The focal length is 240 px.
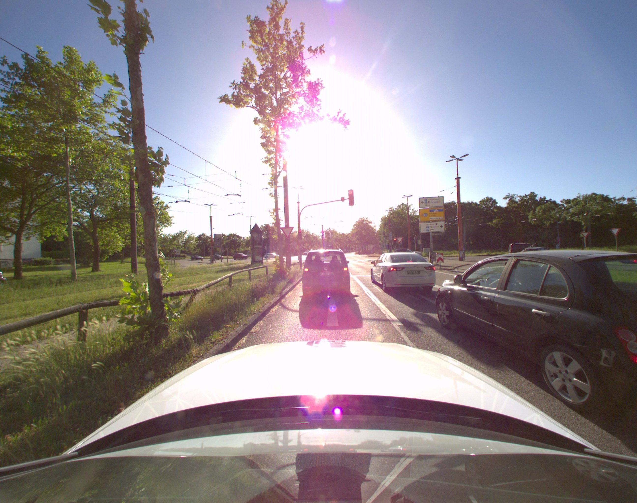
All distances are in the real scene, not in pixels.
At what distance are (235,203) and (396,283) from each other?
62.2ft

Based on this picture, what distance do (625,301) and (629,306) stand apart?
17cm

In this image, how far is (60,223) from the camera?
90.5 feet

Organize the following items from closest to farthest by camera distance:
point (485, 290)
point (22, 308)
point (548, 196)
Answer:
point (485, 290), point (22, 308), point (548, 196)

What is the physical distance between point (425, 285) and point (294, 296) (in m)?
4.47

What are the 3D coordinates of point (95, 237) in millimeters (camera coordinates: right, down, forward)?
(-25726, -1424, 26979)

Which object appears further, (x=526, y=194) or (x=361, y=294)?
(x=526, y=194)

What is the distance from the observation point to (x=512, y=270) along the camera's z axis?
3.25 metres

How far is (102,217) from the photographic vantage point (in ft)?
94.8

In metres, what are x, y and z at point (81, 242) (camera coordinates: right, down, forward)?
(-35.52, -1.08, 35.07)

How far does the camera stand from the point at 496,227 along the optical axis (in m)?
60.2

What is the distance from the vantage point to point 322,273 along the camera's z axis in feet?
26.8

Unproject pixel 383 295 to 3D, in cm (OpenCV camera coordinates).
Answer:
(208, 152, 814)

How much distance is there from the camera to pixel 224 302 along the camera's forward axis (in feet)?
19.1

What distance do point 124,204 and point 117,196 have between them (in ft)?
20.2

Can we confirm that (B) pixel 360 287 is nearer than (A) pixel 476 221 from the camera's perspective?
Yes

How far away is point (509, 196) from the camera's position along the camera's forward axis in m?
63.2

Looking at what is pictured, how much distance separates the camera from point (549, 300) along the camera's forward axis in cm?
260

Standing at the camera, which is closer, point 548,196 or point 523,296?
point 523,296

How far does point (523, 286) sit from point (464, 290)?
3.02 ft

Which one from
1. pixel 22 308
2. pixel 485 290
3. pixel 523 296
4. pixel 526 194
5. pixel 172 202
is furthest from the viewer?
pixel 526 194

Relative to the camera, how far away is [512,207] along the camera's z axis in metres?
61.9

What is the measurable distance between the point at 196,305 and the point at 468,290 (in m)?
5.12
